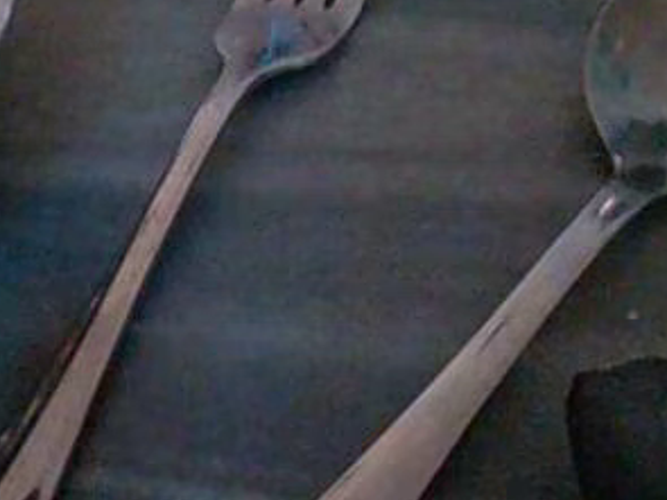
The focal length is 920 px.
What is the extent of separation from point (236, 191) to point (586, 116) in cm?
5.0

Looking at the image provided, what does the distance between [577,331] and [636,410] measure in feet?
0.097

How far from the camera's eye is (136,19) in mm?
160

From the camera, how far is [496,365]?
0.359 feet

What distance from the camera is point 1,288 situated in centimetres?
12.7

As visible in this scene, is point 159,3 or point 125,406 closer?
point 125,406

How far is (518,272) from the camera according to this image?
0.121 metres

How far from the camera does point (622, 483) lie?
0.291 ft

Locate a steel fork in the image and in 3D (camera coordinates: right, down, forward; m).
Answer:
(152,240), at (-0.025, -0.001, 0.125)

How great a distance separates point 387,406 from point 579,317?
0.028 meters

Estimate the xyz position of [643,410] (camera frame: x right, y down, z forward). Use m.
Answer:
(0.029, 0.015, 0.088)

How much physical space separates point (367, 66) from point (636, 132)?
0.041m

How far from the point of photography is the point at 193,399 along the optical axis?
11.2cm

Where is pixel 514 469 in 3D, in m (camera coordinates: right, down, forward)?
(0.020, 0.025, 0.106)

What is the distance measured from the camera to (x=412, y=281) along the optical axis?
121mm

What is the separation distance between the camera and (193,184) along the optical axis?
13.3 centimetres

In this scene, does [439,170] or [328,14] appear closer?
[439,170]

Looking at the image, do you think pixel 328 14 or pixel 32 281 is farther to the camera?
pixel 328 14
